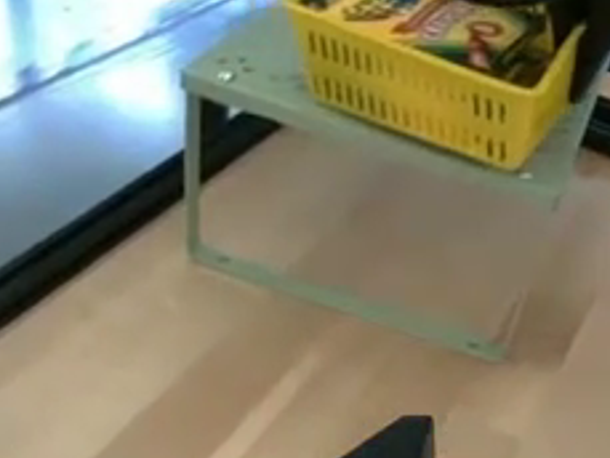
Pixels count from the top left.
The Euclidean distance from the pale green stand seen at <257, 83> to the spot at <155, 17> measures 228.0 cm.
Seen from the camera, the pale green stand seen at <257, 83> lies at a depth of 53.5 cm.
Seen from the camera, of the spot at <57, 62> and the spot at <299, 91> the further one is the spot at <57, 62>.
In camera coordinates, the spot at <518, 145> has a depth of 46.5 cm.
